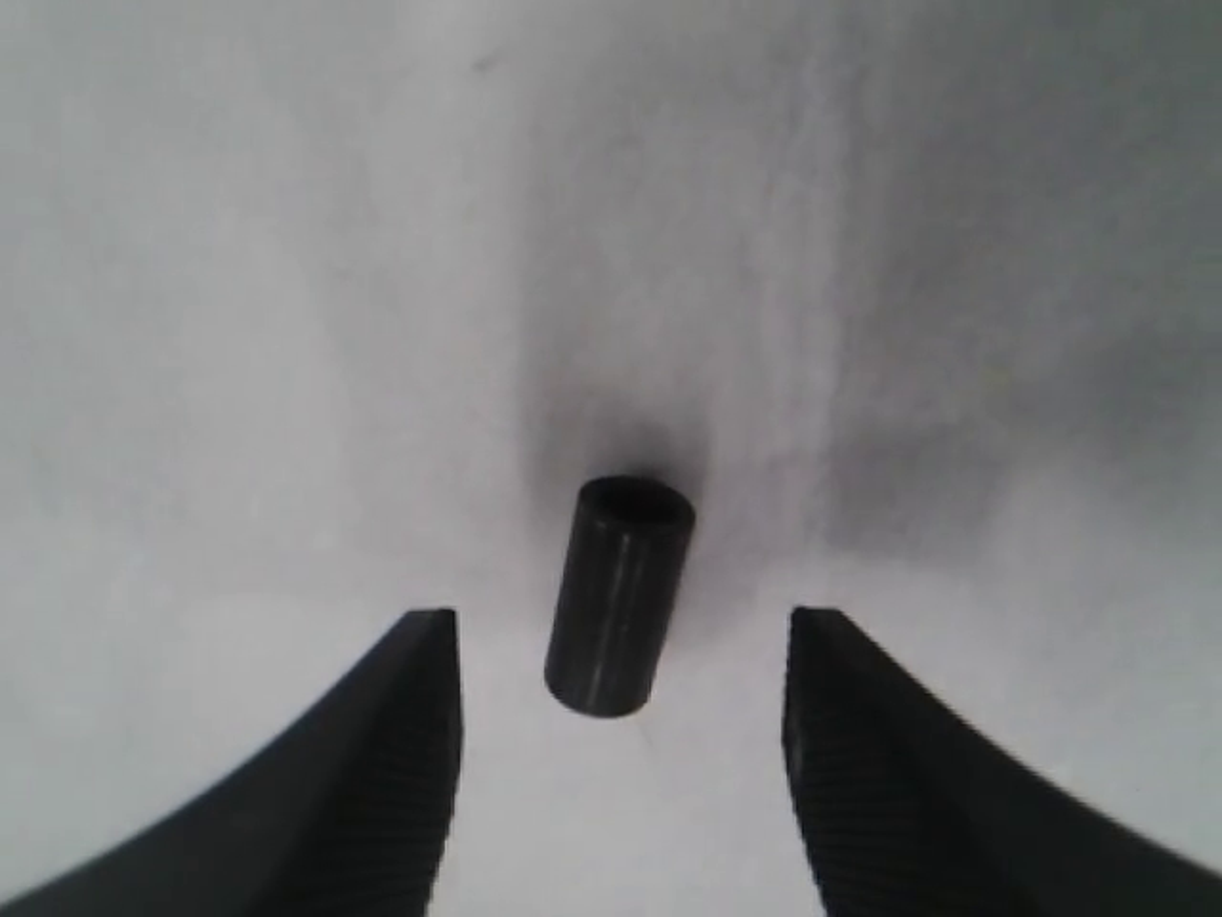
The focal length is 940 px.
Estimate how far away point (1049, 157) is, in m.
0.127
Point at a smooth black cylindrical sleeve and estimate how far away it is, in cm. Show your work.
Location: (615, 595)
Edge pixels: (590, 714), (643, 476)
Size in pixels = √((643 - 590)² + (714 - 476)²) = 244 px
Actual size ≈ 3.7 cm
Depth = focal length × actual size / size in pixels = 940 × 3.7 / 244 = 14.3 cm
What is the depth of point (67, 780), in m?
0.198
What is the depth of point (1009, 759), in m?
0.082
